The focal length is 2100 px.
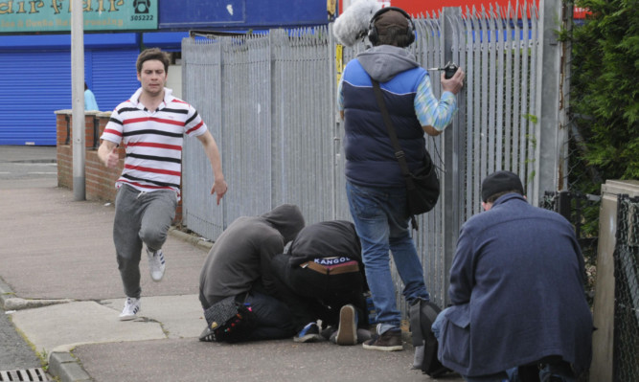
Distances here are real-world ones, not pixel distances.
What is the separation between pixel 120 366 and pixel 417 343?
2.12 metres

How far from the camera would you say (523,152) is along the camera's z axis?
40.0 feet

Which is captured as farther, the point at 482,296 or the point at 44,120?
the point at 44,120

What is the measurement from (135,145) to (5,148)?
48282mm

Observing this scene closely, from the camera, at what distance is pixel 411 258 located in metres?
13.2

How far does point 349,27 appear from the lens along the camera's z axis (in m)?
13.4

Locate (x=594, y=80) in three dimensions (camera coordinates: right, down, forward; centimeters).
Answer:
(152, -61, 1157)

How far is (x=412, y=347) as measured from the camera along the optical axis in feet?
42.6

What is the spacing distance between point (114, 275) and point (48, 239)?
5228 millimetres

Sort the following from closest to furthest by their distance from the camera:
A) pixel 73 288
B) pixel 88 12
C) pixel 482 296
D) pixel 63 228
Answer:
pixel 482 296
pixel 73 288
pixel 63 228
pixel 88 12

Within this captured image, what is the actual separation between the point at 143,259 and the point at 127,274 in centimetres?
620

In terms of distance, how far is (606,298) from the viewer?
1007cm

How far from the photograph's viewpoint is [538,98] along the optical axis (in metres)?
11.9

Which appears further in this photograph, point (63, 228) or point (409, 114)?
point (63, 228)

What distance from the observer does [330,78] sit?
56.1 feet

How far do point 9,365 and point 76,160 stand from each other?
813 inches

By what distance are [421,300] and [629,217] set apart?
2351mm

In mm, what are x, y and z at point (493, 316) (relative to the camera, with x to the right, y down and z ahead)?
(784, 565, 9445)

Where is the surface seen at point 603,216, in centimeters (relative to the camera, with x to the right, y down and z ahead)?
(138, 13, 1024)

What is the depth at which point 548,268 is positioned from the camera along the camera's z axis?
30.8 ft

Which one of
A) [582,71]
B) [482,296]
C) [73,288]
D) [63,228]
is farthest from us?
[63,228]

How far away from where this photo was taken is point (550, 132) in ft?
39.0

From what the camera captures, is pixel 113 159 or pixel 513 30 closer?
pixel 513 30
